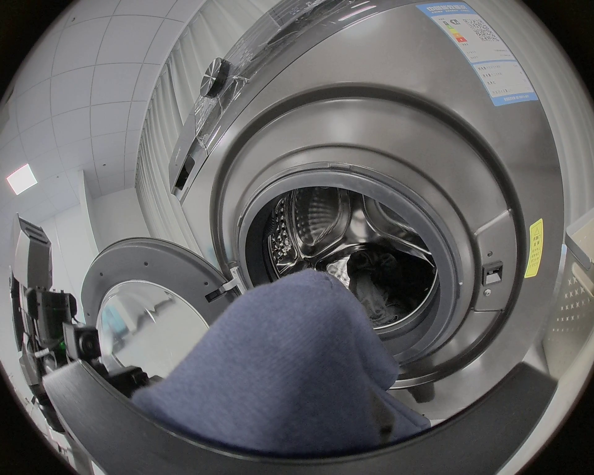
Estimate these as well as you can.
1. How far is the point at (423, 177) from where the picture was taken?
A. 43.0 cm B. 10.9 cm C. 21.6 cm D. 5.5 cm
B
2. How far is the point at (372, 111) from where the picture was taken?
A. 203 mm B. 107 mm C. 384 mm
B
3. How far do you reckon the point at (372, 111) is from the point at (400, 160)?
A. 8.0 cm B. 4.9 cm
B
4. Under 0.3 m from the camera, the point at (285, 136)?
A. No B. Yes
B
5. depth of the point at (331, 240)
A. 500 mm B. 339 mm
A
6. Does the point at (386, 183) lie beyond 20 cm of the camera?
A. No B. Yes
A
